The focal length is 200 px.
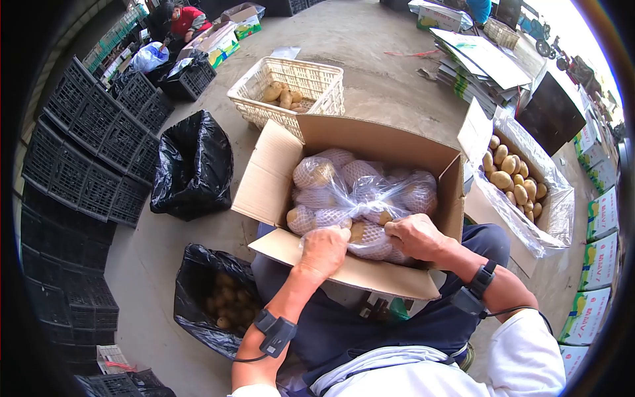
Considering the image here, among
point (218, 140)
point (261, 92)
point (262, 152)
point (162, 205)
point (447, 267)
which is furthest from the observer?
point (261, 92)

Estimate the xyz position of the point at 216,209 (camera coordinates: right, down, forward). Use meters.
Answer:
(-0.522, 0.086, 0.918)

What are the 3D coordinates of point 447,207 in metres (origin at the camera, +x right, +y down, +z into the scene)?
(0.314, 0.039, 0.436)

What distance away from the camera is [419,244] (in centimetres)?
33.5

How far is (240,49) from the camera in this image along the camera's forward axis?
4.396ft

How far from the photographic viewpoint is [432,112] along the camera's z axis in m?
0.967

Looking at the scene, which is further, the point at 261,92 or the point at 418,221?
the point at 261,92

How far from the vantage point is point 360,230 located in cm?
47.3

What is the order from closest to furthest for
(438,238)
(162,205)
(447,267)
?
(447,267), (438,238), (162,205)

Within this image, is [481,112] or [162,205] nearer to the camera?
[481,112]

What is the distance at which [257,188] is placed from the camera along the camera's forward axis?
0.496 metres

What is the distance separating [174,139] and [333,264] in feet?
3.358

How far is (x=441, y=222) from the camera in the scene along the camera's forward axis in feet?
1.482

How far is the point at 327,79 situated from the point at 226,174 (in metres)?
0.678

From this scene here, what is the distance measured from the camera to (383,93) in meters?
1.041

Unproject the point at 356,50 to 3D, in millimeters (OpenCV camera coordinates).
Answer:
(243, -985, 1160)

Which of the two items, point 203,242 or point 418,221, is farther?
point 203,242

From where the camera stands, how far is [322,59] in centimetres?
117.9

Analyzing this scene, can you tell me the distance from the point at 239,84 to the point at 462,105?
4.201ft

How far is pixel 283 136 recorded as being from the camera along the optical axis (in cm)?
56.6

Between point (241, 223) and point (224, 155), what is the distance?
35.4 centimetres

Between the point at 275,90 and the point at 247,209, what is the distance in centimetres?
74.2

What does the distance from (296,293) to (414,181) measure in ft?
1.258
